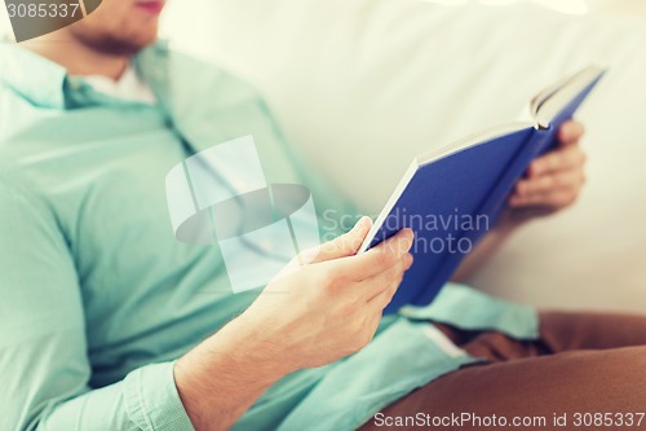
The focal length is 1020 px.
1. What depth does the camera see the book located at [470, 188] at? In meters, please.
0.879 m.
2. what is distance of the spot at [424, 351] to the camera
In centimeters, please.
95.6 cm.
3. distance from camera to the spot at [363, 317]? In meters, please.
0.781 m.
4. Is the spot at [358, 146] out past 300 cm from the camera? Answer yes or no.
No.
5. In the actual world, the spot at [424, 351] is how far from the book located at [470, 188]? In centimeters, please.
17.3 cm.
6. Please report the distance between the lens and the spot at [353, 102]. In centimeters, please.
113.6 cm.
